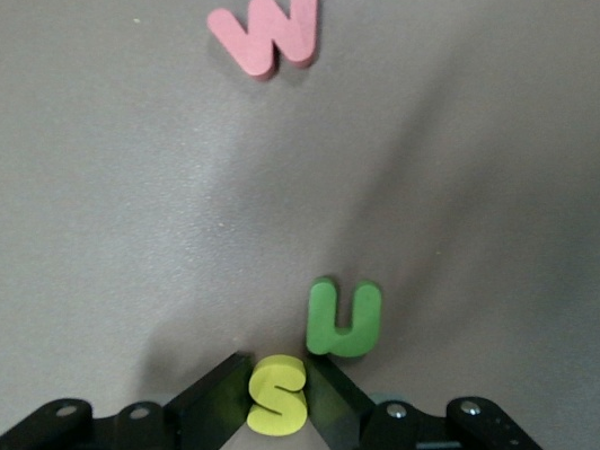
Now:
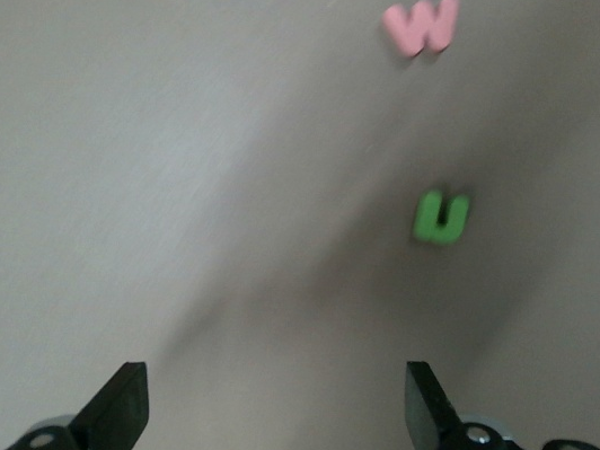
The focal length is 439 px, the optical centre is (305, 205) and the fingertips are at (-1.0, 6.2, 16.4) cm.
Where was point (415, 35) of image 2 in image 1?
[261, 48]
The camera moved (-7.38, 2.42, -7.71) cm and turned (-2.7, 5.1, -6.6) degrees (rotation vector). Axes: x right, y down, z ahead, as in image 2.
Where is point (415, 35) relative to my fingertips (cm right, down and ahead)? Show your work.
Match in image 1: (261, 48)
Lens distortion: small
With the camera's turn undone = (261, 48) rotated by (2.7, -5.1, 6.6) degrees = (240, 16)
Disparity in x = 240 - 415 = -175 px
Pixels from centre = 240 - 305 = -65 px
Depth = (focal length * move right - pixels from centre * move ahead) / disparity = (439 * (-7.38) - (-65) * (-7.71)) / (-175) = (-3239.82 - 501.15) / (-175) = -3740.97 / (-175) = 21.4 cm
Right of the camera = (x - centre x) * depth / focal length = (415 - 305) * 21.4 / 439 = 5.4 cm
Down from the camera = (y - centre y) * depth / focal length = (35 - 205) * 21.4 / 439 = -8.3 cm
From the fingertips = (right, down, depth) - fingertips = (5.4, -8.3, 21.4) - (-1.0, 6.2, 16.4) = (6.4, -14.5, 5.0) cm
Would closing now pinch that exact spot? no
